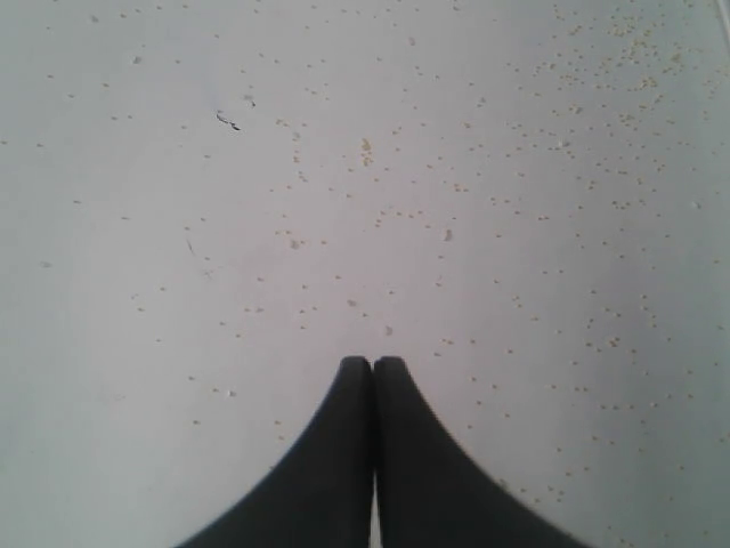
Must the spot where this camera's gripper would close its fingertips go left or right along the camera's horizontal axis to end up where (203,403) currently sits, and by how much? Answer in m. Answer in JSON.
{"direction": "left", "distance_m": 0.079}

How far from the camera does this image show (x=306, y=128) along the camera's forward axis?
0.30m

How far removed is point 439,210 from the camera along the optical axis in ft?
0.97

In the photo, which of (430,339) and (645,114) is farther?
(645,114)

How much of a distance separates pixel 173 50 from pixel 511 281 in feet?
0.71

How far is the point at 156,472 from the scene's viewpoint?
0.27 m

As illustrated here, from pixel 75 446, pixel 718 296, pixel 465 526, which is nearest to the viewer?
pixel 465 526

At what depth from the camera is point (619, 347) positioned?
0.950 feet

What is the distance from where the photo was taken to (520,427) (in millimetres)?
280

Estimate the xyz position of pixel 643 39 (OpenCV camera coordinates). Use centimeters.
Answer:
(15.9, -11.8, 32.1)

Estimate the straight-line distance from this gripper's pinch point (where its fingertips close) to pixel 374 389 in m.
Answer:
0.02

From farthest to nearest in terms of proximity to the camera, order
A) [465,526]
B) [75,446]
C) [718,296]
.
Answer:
[718,296]
[75,446]
[465,526]

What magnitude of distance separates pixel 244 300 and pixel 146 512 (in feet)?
0.35

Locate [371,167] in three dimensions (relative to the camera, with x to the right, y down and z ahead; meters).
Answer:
(0.004, -0.044, 0.299)

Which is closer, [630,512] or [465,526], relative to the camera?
[465,526]

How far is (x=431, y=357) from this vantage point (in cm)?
28.3

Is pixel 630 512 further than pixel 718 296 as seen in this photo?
No

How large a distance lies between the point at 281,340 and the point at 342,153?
103mm

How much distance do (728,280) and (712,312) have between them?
20 millimetres

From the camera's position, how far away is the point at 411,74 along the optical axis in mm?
310

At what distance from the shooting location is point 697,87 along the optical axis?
1.043ft

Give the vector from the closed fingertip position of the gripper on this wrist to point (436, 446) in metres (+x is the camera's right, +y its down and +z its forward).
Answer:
(0.009, -0.003, -0.038)

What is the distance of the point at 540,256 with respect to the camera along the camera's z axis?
0.30 metres

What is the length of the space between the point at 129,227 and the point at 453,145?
0.17 metres

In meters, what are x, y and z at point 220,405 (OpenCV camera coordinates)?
(-0.069, 0.076, 0.274)

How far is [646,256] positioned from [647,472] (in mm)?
108

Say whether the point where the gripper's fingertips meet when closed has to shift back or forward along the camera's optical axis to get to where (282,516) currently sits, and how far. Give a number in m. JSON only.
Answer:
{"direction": "back", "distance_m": 0.055}
